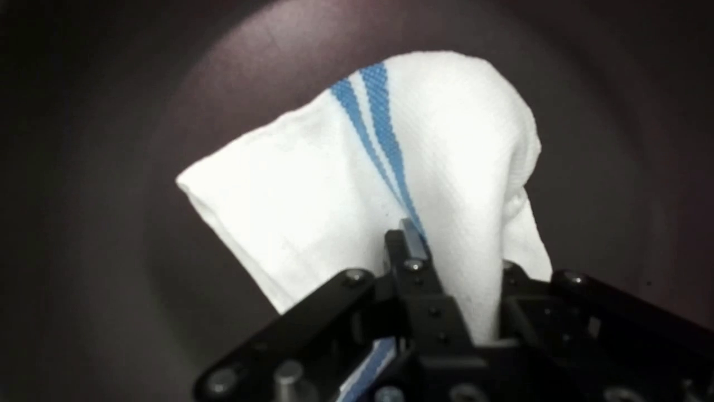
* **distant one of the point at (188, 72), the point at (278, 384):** The point at (188, 72)
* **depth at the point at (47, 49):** 14.7 centimetres
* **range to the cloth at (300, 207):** 17.7 centimetres
